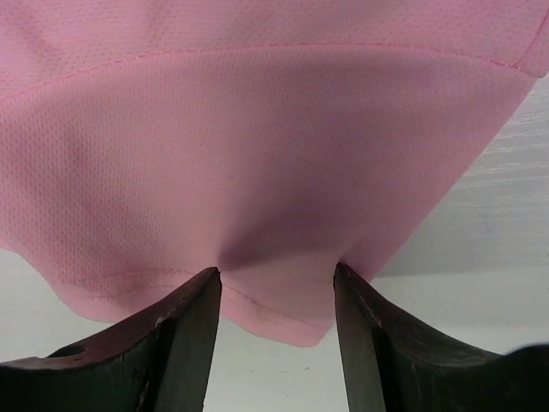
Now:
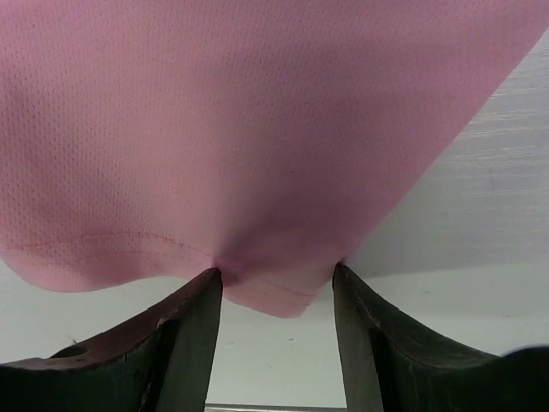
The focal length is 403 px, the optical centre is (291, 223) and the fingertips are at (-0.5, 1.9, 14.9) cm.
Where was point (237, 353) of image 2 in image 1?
[255, 382]
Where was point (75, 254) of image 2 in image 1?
[117, 288]
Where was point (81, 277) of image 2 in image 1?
[121, 308]
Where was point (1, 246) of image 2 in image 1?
[57, 281]
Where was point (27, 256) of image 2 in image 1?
[78, 290]
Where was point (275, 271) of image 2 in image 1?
[289, 301]
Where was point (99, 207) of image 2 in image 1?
[139, 247]
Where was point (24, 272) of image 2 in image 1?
[74, 304]
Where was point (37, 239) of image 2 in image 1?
[86, 276]
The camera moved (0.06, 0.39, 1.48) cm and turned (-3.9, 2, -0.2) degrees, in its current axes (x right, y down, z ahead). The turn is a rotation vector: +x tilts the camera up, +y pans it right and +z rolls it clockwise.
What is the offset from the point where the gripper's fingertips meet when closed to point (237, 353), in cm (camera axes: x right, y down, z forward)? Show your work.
Match in image 1: (255, 382)
Lens distortion: small
With the camera's turn undone = (255, 382) rotated by (3.9, -2, 0.2) degrees = (241, 351)
Parallax in x = 241 − 237 = 4 px, too small to triangulate
Estimated depth ≈ 19.7 cm
Right of the camera = (x − centre x) × depth ÷ focal length = (237 − 291) × 19.7 ÷ 403 = -2.6 cm
Down from the camera = (y − centre y) × depth ÷ focal length = (353 − 223) × 19.7 ÷ 403 = 6.4 cm
Offset = (right, down, depth) − fingertips = (-2.6, 6.4, 19.7) − (-0.5, 1.9, 14.9) = (-2.1, 4.5, 4.8) cm
Between the fingers? no
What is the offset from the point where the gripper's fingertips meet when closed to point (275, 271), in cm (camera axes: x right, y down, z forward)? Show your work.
Match in image 1: (289, 301)
Lens distortion: small
With the camera's turn undone = (289, 301) rotated by (3.9, -2, 0.2) degrees = (275, 273)
Parallax in y = 273 − 271 = 2 px, too small to triangulate
Estimated depth ≈ 14.8 cm
Right of the camera = (x − centre x) × depth ÷ focal length = (275 − 291) × 14.8 ÷ 403 = -0.6 cm
Down from the camera = (y − centre y) × depth ÷ focal length = (271 − 223) × 14.8 ÷ 403 = 1.8 cm
Offset = (right, down, depth) − fingertips = (-0.6, 1.8, 14.8) − (-0.5, 1.9, 14.9) = (-0.1, -0.1, -0.1) cm
Between the fingers? yes
